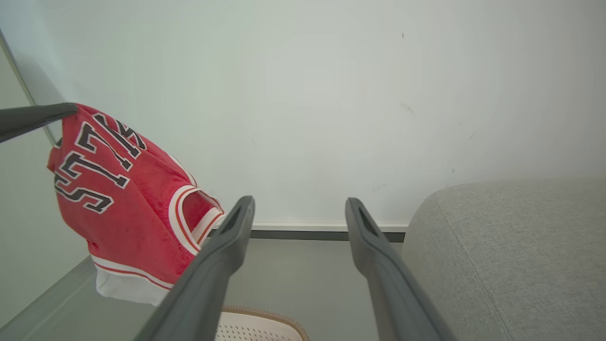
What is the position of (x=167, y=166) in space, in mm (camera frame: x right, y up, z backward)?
(-157, 26, -265)

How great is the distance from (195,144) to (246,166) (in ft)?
0.572

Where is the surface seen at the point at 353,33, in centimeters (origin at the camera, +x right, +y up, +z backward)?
(11.5, 35.1, -50.9)

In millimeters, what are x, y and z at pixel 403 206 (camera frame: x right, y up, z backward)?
(306, -52, -693)

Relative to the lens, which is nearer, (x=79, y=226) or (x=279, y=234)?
(x=79, y=226)

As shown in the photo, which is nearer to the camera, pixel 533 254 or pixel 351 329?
pixel 533 254

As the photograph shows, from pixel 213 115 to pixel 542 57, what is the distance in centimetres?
80.6

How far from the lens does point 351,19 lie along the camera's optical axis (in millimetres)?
497

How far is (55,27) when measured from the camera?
0.616 metres

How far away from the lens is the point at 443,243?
1.072 feet

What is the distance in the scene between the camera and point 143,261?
0.239 meters

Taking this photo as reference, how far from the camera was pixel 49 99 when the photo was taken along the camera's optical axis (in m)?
0.737

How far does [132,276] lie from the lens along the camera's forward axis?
248 millimetres

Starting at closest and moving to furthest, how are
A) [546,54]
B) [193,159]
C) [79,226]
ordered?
[79,226] → [546,54] → [193,159]

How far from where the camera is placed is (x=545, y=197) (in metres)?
0.304

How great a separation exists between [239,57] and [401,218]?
2.131 feet

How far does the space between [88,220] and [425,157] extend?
2.232 ft

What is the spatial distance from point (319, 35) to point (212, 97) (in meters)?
0.330

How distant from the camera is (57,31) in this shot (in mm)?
622

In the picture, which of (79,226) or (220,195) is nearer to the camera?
(79,226)

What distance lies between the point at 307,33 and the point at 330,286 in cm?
65.3

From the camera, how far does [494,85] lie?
502mm

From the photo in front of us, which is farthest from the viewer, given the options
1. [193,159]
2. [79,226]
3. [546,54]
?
[193,159]
